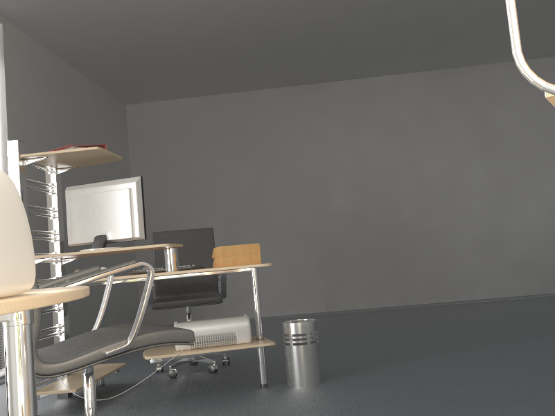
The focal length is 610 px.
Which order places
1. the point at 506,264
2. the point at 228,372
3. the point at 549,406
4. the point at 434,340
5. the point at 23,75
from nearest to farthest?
the point at 549,406 → the point at 228,372 → the point at 434,340 → the point at 23,75 → the point at 506,264

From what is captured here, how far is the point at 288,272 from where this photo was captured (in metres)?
7.89

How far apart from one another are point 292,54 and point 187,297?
352 cm

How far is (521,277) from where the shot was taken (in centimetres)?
762

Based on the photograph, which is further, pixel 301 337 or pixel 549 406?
pixel 301 337

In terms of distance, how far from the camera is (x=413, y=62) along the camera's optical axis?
7499mm

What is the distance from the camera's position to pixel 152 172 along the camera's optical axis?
8156 millimetres

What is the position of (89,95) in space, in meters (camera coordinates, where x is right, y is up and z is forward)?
(-2.14, 1.29, 6.98)

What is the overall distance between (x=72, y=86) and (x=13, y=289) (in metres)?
6.22

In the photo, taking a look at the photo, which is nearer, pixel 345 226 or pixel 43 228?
pixel 43 228

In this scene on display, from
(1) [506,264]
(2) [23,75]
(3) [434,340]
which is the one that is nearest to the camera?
(3) [434,340]

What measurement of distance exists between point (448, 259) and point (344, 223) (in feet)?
4.49

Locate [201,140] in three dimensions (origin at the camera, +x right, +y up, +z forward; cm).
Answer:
(-100, 89, 812)

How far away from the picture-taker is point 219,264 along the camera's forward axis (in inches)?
138

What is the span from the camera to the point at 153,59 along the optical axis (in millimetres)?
6555

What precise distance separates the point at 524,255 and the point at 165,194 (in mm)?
4636

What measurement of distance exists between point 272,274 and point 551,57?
4501 mm

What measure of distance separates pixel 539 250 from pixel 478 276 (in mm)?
816

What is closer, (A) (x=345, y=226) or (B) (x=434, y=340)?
(B) (x=434, y=340)

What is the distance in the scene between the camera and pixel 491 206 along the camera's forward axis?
304 inches

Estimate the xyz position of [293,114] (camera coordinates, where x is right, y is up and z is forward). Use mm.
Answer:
(209, 1227, 8037)

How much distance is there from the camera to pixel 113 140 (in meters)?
7.64

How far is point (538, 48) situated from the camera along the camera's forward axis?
7381 mm
